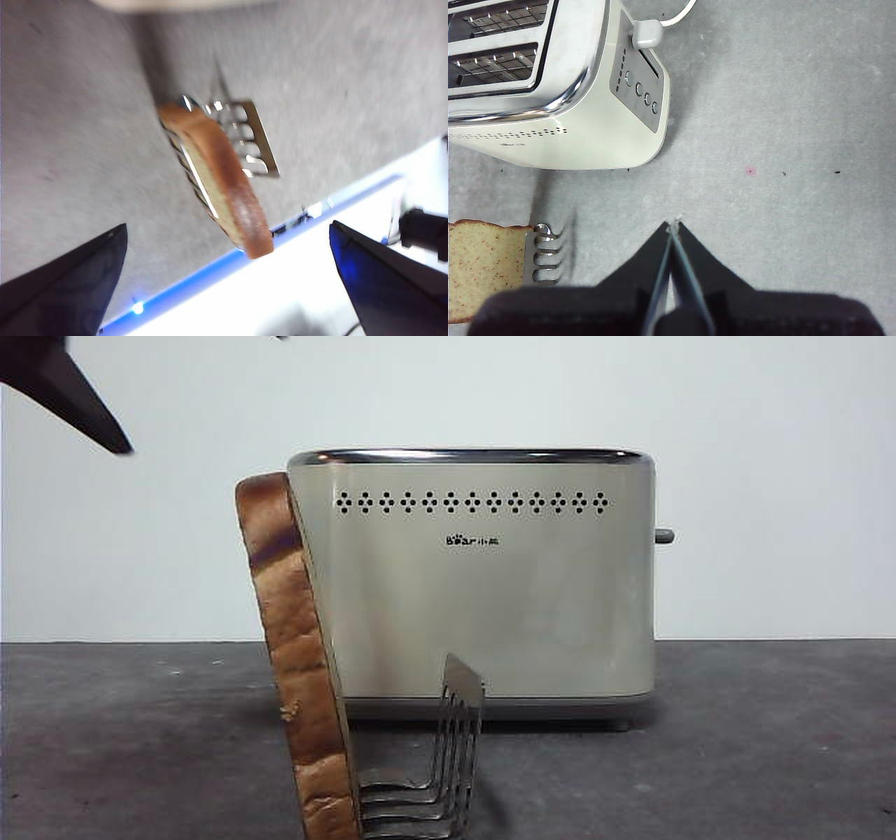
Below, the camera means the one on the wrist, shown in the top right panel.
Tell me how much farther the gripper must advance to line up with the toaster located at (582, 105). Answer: Along the tool axis, the toaster located at (582, 105) sits beyond the tool tip by 0.138 m.
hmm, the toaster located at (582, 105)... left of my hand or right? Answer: To grasp the toaster located at (582, 105), the jaws have to slide left.
